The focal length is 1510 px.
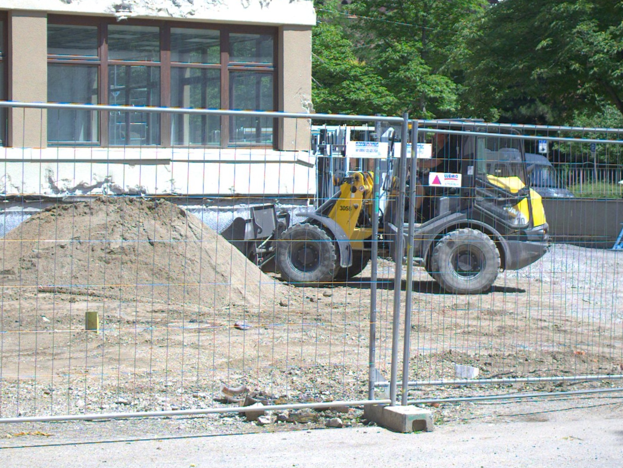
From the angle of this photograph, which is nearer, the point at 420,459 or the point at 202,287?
the point at 420,459

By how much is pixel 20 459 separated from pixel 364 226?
13723 mm

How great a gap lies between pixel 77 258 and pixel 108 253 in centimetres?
39

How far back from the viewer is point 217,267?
19.2 metres

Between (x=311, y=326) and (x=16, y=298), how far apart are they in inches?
170

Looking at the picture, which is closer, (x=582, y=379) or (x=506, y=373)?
(x=582, y=379)

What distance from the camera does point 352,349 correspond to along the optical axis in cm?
1427

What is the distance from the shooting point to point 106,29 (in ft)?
98.4

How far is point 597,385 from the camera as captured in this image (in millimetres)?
11011

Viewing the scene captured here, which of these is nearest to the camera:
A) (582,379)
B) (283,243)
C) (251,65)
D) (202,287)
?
(582,379)

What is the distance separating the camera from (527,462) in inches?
343

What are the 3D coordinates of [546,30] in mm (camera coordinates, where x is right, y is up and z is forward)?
(6383, 5482, 41038)

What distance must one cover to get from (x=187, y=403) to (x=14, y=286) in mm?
9085

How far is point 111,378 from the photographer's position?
11866mm

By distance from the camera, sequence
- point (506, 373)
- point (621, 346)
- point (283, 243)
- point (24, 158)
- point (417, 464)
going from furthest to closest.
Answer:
point (24, 158)
point (283, 243)
point (621, 346)
point (506, 373)
point (417, 464)

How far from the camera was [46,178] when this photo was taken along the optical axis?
94.0ft

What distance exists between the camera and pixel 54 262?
19.2 meters

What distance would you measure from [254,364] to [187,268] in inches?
245

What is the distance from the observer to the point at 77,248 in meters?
19.4

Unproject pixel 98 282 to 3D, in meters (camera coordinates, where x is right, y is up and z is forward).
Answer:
(-2.67, -0.61, 18.88)

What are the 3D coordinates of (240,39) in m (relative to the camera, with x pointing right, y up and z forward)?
(-1.46, 3.95, 30.87)

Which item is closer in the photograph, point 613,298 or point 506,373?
point 506,373

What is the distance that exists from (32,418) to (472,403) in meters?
3.20
